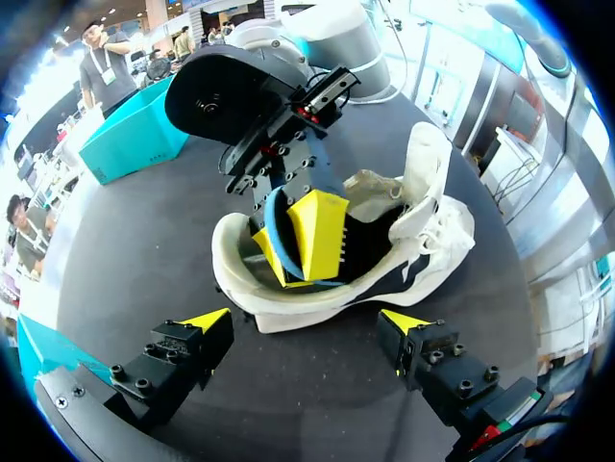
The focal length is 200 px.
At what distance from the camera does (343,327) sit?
0.189 metres

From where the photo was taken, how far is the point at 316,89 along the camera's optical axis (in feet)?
0.324

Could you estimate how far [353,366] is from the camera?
0.167 m

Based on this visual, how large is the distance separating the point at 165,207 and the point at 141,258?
9.4cm

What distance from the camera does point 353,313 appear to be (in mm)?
196

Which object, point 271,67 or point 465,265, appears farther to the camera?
point 465,265

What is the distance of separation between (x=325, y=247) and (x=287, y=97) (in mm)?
99

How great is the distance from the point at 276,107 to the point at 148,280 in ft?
0.862

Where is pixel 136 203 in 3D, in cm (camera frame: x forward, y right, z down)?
(28.5, -32.2, -6.1)

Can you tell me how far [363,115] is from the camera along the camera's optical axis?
0.408 meters

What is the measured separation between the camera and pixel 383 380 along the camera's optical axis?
15.7 cm

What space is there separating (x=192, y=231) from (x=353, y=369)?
0.849ft

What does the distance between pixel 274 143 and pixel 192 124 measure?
6.0 centimetres

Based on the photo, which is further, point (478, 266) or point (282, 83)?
point (478, 266)

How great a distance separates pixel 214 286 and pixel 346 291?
0.513 ft

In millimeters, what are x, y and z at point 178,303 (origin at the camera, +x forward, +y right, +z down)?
(199, -152, 81)

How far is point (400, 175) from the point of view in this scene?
0.300 metres

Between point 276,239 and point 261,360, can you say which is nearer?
point 276,239

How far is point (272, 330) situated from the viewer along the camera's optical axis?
18.1 cm

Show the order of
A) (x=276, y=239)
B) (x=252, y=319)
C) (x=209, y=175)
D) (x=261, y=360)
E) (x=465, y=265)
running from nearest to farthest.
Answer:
(x=276, y=239), (x=261, y=360), (x=252, y=319), (x=465, y=265), (x=209, y=175)

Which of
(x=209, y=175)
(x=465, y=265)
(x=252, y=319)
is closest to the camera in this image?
(x=252, y=319)

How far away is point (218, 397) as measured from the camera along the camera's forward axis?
0.146m

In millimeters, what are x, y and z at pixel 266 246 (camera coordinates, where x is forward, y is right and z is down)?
(124, -24, 7)
